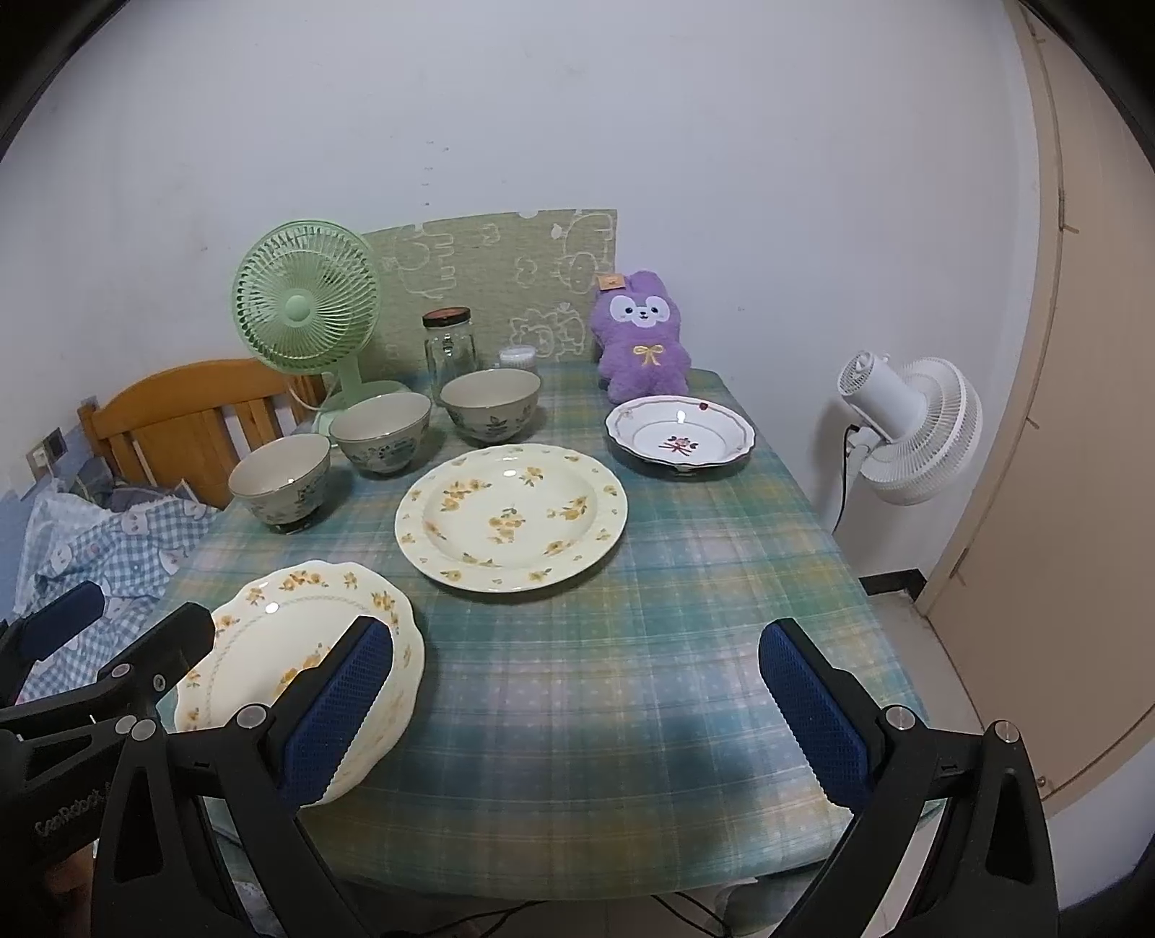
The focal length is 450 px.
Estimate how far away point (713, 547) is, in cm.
38.4
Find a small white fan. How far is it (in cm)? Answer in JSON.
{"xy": [924, 412], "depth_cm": 57.3}
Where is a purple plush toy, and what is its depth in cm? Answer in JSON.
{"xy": [635, 324], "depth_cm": 60.5}
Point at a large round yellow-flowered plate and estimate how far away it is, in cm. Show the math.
Position in the image: (503, 519)
Endpoints: (395, 532), (626, 505)
Size in pixels = √((626 − 395)² + (532 − 505)²) = 233 px
Actual size ≈ 20.3 cm
Distance = focal length × actual size ÷ size in pixels = 450 × 20.3 ÷ 233 = 39.2 cm
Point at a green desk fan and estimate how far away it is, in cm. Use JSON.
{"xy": [307, 291], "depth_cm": 43.0}
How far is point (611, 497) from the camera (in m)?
0.397
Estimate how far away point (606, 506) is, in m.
0.387
